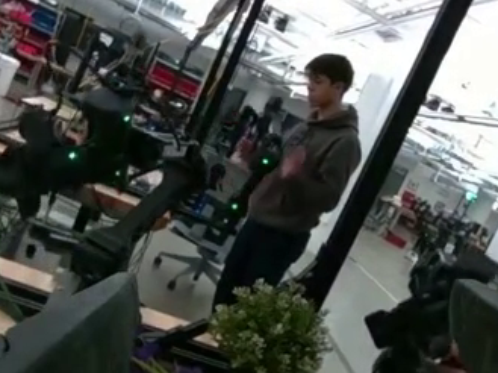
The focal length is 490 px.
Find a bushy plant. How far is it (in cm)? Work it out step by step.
Location: (268, 331)
Edges: (211, 325), (327, 336)
Size in pixels = sqrt((327 - 211)^2 + (336 - 325)^2) = 117 px
Real size ≈ 18.7 cm
Distance from the camera = focal length * real size / size in pixels = 490 * 18.7 / 117 = 78.3 cm
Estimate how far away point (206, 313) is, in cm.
314.5
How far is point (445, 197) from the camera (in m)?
4.914
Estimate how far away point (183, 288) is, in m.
3.321
